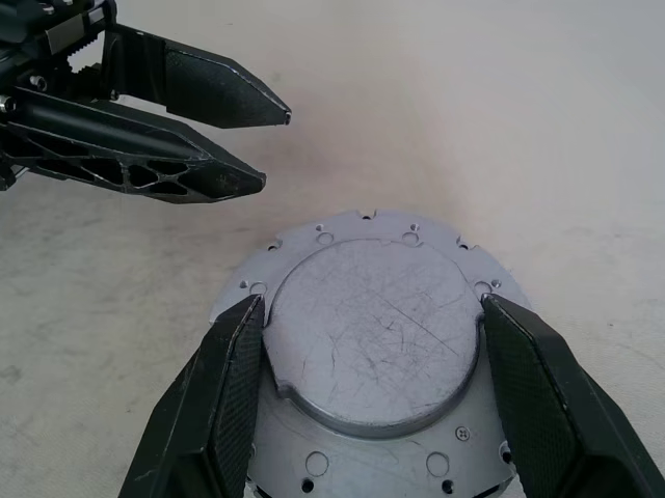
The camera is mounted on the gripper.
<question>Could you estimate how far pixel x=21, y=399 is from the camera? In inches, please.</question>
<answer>The camera is 5.4 inches from pixel x=21, y=399.</answer>
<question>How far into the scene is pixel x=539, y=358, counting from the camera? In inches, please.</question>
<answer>That's 2.9 inches.</answer>
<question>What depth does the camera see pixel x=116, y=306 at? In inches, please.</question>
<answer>Roughly 6.2 inches from the viewpoint.</answer>
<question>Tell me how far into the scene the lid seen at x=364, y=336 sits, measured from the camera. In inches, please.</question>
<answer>3.8 inches or so.</answer>
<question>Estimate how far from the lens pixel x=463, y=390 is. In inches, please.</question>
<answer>The camera is 3.6 inches from pixel x=463, y=390.</answer>
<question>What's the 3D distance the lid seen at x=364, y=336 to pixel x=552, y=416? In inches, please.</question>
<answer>I'd say 1.7 inches.</answer>
